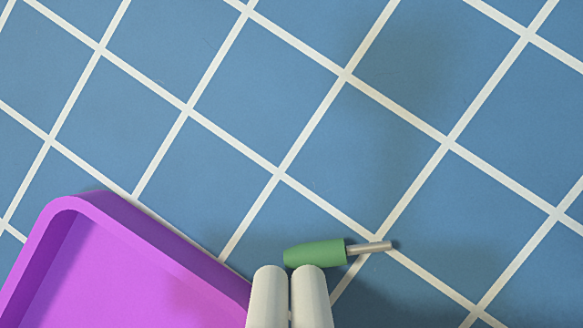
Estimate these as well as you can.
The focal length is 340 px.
does the plug near x=329, y=252 fall within 0.01 m of gripper tips
A: No B: Yes
=> A
does the surface at x=43, y=297 fall within 0.06 m of gripper tips
A: No B: Yes
=> A
does the surface at x=353, y=263 fall within 0.018 m of gripper tips
A: Yes B: No
=> B
does the surface at x=35, y=117 fall within 0.3 m of gripper tips
A: No B: Yes
=> B
